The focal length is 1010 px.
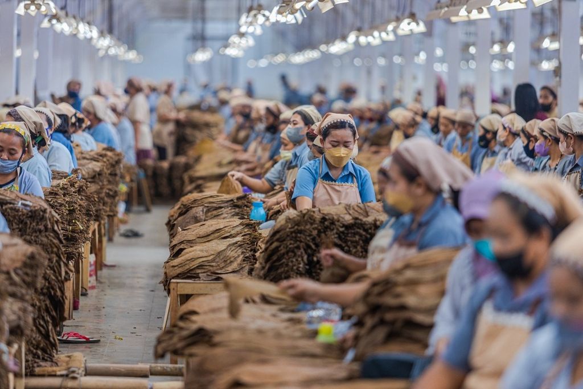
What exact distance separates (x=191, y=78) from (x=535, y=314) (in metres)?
41.8

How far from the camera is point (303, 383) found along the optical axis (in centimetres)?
388

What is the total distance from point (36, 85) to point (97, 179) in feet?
23.4

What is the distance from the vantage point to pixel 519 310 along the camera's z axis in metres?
3.49

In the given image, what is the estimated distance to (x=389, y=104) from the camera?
23094 millimetres

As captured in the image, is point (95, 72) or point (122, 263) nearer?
point (122, 263)

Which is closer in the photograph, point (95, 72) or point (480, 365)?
point (480, 365)

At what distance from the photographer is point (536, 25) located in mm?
32156

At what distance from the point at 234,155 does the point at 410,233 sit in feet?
33.7

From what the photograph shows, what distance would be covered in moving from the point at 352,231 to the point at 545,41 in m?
9.00

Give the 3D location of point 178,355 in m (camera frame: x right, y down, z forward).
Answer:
(-0.52, 0.74, 4.64)

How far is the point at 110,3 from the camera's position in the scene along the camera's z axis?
2478cm

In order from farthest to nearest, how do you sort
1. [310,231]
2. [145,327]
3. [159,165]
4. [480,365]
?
1. [159,165]
2. [145,327]
3. [310,231]
4. [480,365]

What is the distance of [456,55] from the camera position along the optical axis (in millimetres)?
17250

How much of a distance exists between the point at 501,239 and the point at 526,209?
0.13 metres

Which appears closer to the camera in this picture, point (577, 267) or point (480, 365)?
point (577, 267)

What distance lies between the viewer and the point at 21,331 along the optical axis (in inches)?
188

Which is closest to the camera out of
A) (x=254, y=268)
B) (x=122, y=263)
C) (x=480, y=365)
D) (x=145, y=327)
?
(x=480, y=365)

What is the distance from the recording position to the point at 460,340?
3609 mm

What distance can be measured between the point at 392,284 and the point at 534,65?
23396 mm

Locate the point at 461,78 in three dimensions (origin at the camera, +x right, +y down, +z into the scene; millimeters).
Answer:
(7792, -5312, 46438)

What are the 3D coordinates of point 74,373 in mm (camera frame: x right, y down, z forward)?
(-1230, 1017, 5750)

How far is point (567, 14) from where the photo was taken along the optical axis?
11945 mm
